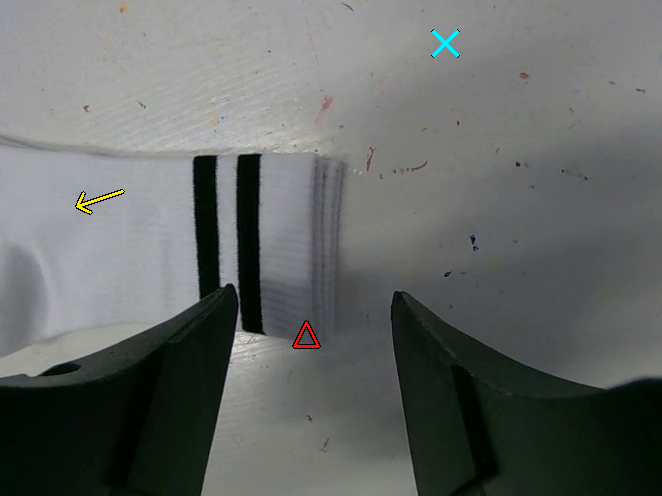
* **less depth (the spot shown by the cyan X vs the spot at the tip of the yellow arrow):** The spot shown by the cyan X
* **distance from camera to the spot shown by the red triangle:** 0.170 m
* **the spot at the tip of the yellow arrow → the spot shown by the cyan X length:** 0.168 m
